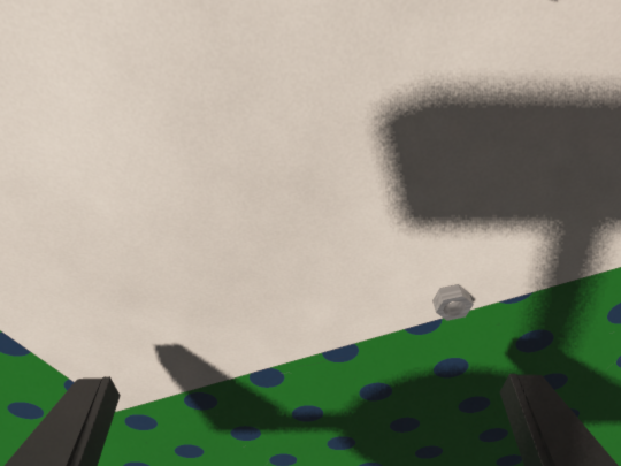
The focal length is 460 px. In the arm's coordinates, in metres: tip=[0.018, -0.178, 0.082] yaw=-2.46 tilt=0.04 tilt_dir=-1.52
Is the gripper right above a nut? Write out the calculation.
Nut: at (454, 307)
Going straight down, the gripper lands at: (309, 321)
Gap right in the image ≈ 0.043 m
Gap up in the image ≈ 0.007 m
Image right, in the arm's axes = (cos(yaw), sin(yaw)) = (cos(-2.46), sin(-2.46)) = (-0.777, -0.630)
Image up, in the arm's axes = (-sin(yaw), cos(yaw)) = (0.630, -0.777)
Move = gap right × image right + gap up × image up = 0.043 × (-0.777, -0.630) + 0.007 × (0.630, -0.777) = (-0.029, -0.033) m
New position = tip + move = (0.018, -0.178) + (-0.029, -0.033) = (-0.011, -0.211) m
Length of the move = √((-0.029)² + (-0.033)²) = 0.044 m
Lined up (within 0.02 m)? 0.044 ≥ 0.02, so no
